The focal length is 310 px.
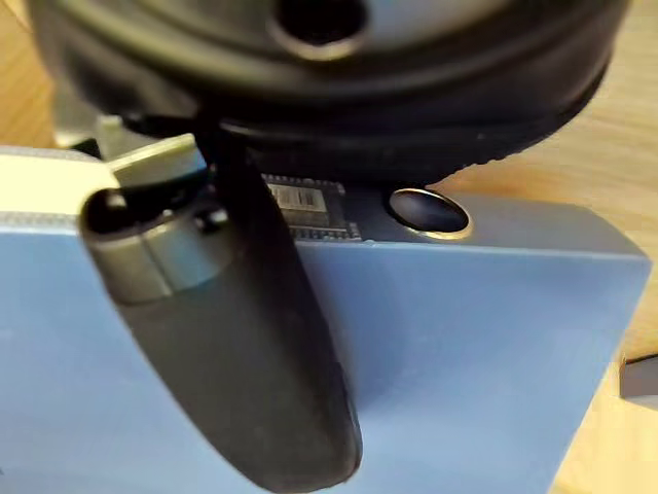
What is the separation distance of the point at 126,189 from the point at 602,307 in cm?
14.0

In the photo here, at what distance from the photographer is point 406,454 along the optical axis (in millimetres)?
127

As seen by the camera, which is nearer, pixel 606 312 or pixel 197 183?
pixel 197 183

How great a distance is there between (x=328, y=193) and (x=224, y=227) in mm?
50

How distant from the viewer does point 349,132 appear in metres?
0.05

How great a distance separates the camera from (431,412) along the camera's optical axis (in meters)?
0.10

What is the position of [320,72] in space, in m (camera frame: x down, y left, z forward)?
(-0.026, 0.002, 0.045)

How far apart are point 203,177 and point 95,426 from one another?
0.377 feet

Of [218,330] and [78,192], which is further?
[78,192]

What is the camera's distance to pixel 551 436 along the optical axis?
5.40 inches

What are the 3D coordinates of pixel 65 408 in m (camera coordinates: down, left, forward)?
(0.050, 0.085, 0.096)

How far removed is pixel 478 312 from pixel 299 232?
47 mm

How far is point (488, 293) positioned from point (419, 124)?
0.04 meters

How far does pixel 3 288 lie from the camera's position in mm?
77

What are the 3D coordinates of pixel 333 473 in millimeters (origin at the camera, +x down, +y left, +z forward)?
(57, 1, 80)

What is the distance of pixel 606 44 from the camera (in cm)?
5.2

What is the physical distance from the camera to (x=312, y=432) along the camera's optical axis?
0.201ft

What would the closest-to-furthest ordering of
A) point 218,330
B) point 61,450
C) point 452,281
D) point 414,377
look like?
point 218,330 < point 452,281 < point 414,377 < point 61,450

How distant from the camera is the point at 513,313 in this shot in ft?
0.26

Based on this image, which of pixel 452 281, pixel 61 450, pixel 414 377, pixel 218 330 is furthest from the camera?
pixel 61 450

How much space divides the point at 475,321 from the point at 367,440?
0.07 m

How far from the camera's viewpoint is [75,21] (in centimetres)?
4.1

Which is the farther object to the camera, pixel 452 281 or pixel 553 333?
pixel 553 333
